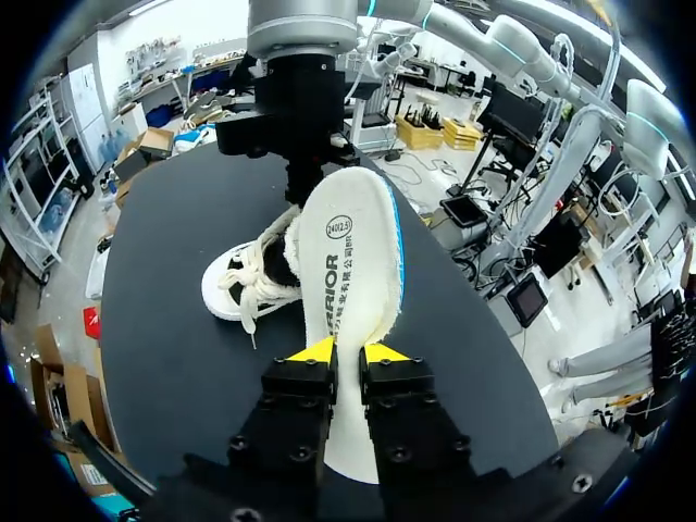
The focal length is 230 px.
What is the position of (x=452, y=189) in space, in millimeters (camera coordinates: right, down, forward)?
(889, -570, 1797)

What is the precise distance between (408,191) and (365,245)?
1.746 metres

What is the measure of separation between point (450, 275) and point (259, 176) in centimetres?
44.4

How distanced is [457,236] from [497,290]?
380mm

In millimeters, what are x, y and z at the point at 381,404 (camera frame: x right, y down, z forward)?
(11, 51, 66)

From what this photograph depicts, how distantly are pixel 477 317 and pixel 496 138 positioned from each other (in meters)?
2.349

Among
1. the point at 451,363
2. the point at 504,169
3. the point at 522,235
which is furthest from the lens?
the point at 504,169

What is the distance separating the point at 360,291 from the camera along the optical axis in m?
0.110

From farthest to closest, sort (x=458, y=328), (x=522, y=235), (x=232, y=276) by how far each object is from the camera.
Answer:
(x=522, y=235) > (x=458, y=328) > (x=232, y=276)

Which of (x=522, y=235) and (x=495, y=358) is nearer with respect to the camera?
(x=495, y=358)

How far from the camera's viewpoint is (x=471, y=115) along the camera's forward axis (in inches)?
119.06

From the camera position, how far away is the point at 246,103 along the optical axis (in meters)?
1.094

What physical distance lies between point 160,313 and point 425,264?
1.500 feet

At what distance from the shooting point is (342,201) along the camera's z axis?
11.9 centimetres

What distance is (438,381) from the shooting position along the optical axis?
27.0 cm

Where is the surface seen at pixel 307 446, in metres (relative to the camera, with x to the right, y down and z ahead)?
(-0.012, 0.053, 0.047)

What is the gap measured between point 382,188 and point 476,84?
6359 mm

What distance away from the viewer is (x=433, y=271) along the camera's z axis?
37.5cm

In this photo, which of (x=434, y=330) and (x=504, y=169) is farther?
(x=504, y=169)

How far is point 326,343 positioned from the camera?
0.105 m

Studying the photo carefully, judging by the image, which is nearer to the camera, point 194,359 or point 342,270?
point 342,270

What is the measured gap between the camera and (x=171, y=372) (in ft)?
0.735

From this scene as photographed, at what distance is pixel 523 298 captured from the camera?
836 millimetres
